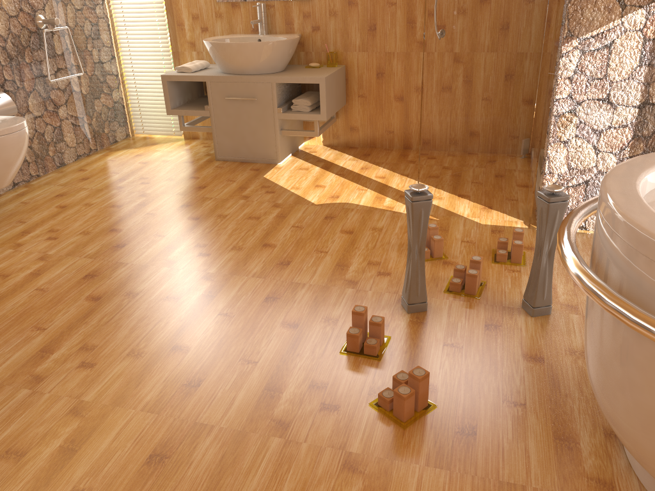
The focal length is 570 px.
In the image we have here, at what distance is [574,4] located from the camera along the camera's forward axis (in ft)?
7.51

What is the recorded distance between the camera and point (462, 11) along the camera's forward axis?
9.92ft

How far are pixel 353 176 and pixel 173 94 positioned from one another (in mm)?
1388

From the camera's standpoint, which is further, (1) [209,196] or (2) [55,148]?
(2) [55,148]

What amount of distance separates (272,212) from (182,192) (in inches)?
26.0

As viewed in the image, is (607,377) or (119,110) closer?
(607,377)

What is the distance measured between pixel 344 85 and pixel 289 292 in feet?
6.93

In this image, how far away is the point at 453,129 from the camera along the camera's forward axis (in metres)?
3.29

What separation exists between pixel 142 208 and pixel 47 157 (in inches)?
42.0

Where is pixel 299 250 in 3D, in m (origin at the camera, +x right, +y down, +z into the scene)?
(-0.13, 0.02, 2.60)

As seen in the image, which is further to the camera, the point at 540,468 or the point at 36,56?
the point at 36,56

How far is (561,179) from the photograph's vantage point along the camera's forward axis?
8.51 feet

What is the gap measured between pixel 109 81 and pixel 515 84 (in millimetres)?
2895

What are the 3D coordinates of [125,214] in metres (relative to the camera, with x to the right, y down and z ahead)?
(-1.09, -0.17, 3.07)

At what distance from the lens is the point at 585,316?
1.39 m

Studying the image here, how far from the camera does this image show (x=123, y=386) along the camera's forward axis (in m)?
1.77

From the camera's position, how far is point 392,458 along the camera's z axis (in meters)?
1.47

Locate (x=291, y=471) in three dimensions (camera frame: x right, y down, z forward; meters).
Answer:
(-0.09, 0.58, 1.45)

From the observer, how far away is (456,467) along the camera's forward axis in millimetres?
1439

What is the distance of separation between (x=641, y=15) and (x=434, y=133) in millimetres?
1195

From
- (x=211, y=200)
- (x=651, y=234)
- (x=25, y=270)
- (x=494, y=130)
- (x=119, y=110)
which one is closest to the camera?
(x=651, y=234)

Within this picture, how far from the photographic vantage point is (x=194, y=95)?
162 inches

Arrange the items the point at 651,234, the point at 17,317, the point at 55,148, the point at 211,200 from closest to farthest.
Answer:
the point at 651,234, the point at 17,317, the point at 211,200, the point at 55,148
